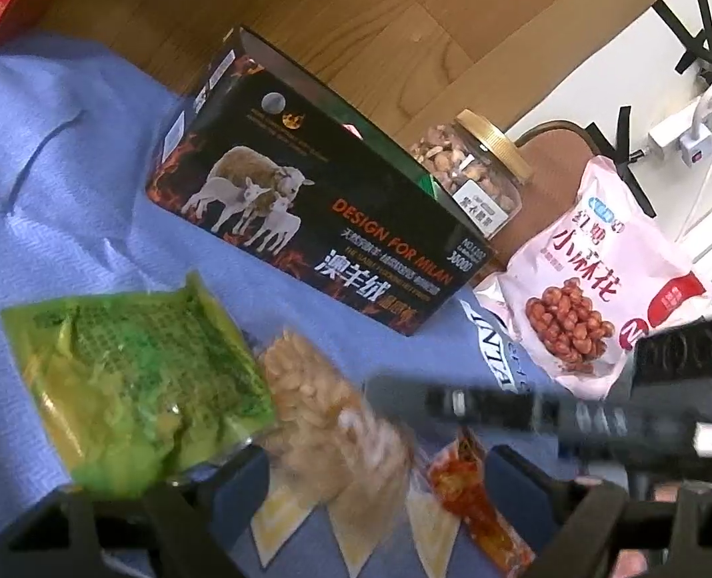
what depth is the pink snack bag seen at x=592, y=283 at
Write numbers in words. fifty-one centimetres
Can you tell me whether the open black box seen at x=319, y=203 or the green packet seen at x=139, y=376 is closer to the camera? the green packet
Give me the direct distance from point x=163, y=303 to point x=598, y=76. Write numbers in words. fifty centimetres
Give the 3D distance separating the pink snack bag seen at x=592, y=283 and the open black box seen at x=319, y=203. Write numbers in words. thirty-eight centimetres
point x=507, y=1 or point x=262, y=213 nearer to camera point x=262, y=213
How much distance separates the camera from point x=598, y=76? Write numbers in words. forty-six centimetres
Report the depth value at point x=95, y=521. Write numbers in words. eight centimetres
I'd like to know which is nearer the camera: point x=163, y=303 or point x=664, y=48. point x=163, y=303
